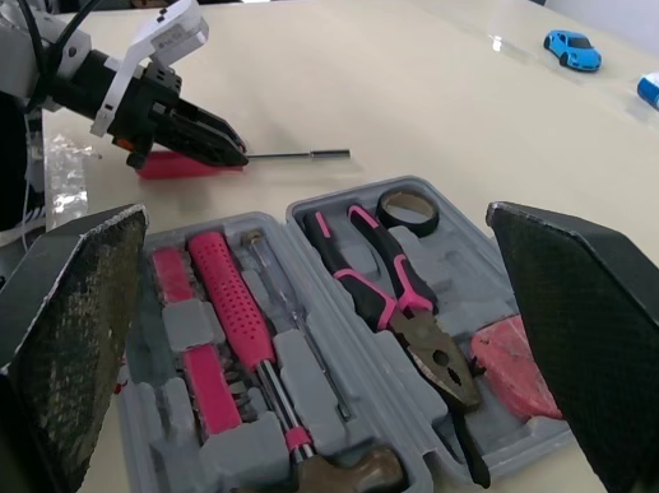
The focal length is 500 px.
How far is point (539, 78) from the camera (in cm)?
59.5
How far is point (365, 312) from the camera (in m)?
0.283
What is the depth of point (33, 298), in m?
0.061
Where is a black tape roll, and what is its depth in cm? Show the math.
Location: (413, 201)
Edge pixels: (378, 202), (438, 221)
Size in the image = sqrt((438 - 378)**2 + (221 - 202)**2) = 63 px
True size ~ 4.3 cm
Distance = focal length * true size / size in the image = 500 * 4.3 / 63 = 34.1 cm
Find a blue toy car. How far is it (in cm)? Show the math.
Location: (574, 52)
Edge pixels: (545, 43), (600, 57)
Size in the image = sqrt((600 - 545)**2 + (57 - 43)**2) = 57 px
True size ~ 7.4 cm
Distance = focal length * true size / size in the image = 500 * 7.4 / 57 = 64.9 cm
